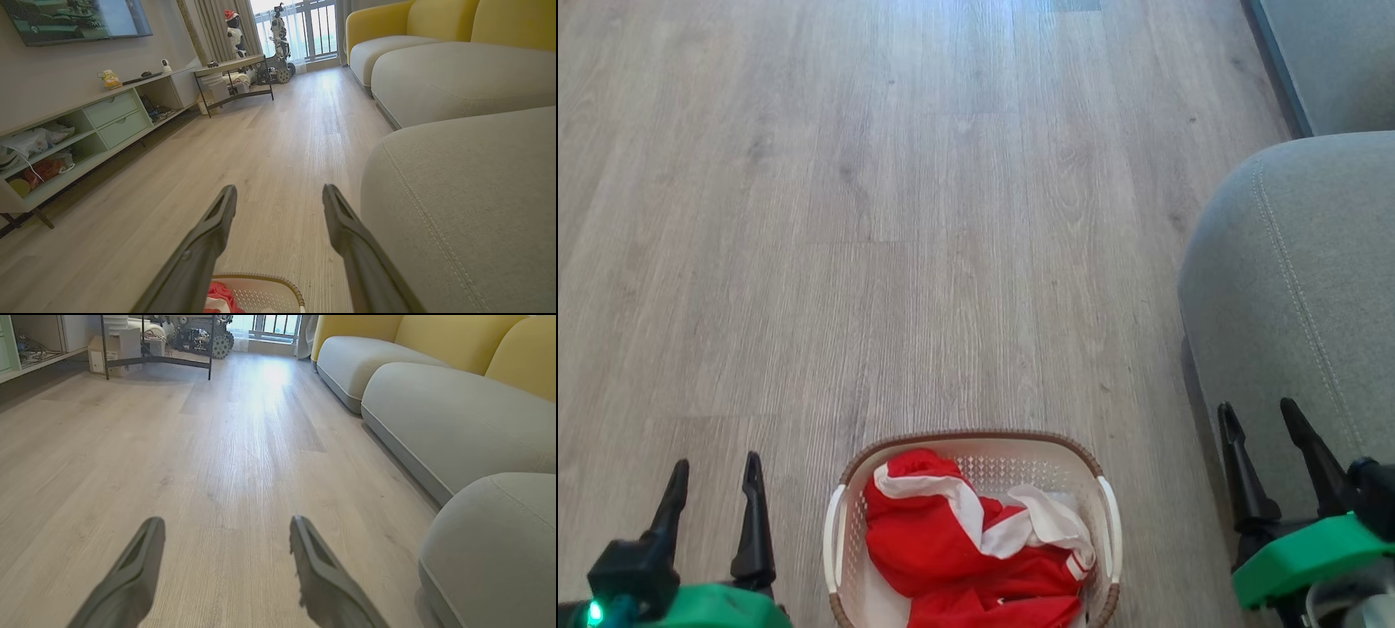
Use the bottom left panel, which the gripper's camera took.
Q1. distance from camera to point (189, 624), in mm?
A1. ~605 mm.

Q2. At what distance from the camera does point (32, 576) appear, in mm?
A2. ~623 mm.

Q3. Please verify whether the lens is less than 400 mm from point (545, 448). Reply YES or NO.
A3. NO.

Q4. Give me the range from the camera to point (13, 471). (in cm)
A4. ~95.9 cm.

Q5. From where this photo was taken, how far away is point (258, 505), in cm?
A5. ~101.8 cm.

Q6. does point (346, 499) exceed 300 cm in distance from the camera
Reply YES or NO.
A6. NO.

